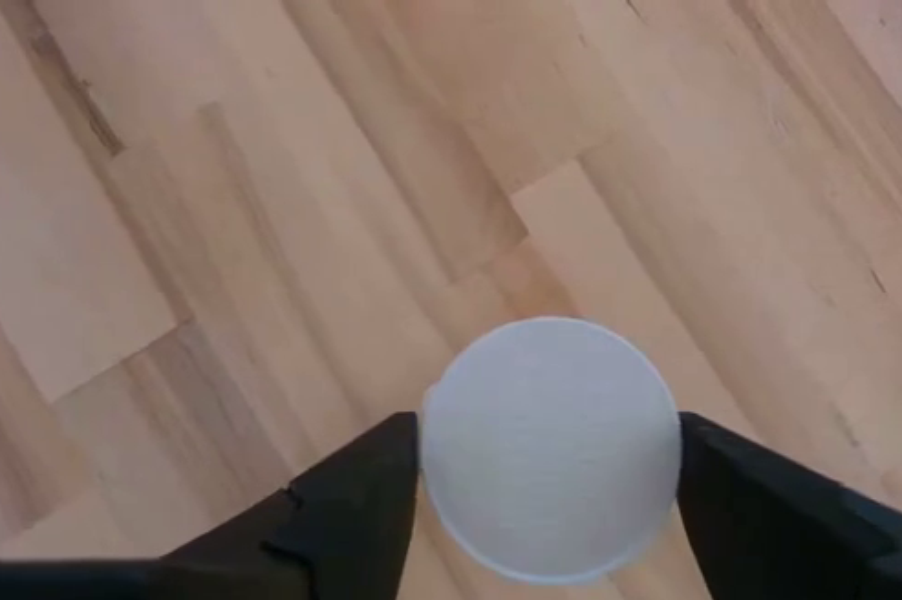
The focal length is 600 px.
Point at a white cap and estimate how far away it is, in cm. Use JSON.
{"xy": [549, 414], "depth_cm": 10.0}
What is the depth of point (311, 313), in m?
0.167
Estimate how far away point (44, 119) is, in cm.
16.8
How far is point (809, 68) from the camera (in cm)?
17.6
